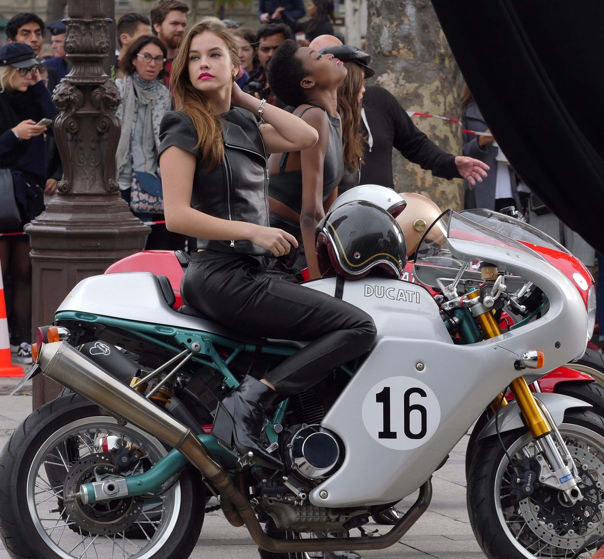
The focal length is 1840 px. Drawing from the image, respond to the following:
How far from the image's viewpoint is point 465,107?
16.5 metres

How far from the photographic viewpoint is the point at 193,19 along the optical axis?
665 cm

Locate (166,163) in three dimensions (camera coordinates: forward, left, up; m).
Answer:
(6.17, 0.45, 0.39)

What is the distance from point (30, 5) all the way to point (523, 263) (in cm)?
7396

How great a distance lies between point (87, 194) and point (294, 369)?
14.2 feet

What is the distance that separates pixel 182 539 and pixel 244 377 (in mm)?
665

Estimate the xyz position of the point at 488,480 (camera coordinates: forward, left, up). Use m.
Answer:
(6.41, -0.65, -0.70)

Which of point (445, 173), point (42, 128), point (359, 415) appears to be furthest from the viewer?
point (42, 128)

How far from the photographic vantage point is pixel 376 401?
6233 millimetres

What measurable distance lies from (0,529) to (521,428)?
5.99 ft

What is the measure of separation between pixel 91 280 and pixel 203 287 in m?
0.57

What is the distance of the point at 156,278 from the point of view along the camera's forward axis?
6.68 metres

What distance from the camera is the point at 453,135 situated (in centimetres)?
1647

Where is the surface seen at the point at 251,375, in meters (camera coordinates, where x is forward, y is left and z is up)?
(6.48, 0.18, -0.34)

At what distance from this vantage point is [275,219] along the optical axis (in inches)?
318

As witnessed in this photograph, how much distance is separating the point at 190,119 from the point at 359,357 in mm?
1000

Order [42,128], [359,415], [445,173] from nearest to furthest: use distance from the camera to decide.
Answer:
[359,415], [445,173], [42,128]

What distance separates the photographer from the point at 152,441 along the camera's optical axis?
6.39m

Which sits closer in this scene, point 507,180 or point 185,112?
point 185,112

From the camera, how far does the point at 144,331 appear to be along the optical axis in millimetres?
6397

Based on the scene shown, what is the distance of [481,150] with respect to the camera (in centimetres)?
1510

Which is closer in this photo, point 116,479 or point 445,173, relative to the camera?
point 116,479
